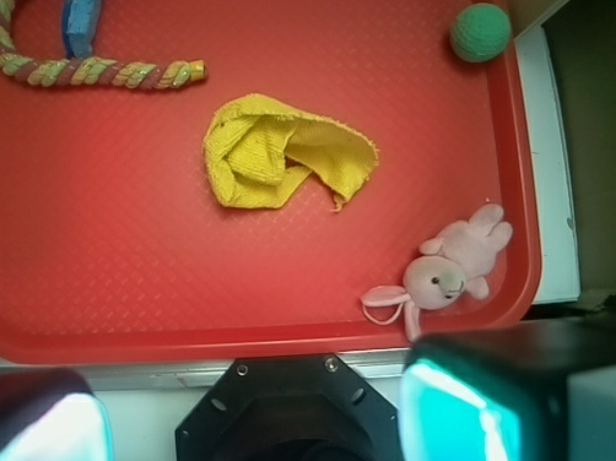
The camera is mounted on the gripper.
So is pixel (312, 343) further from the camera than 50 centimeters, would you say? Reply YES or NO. NO.
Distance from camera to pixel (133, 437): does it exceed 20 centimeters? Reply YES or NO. YES.
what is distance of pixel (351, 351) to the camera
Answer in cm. 29.7 centimeters.
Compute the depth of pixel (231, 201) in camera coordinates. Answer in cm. 28.2 centimeters.
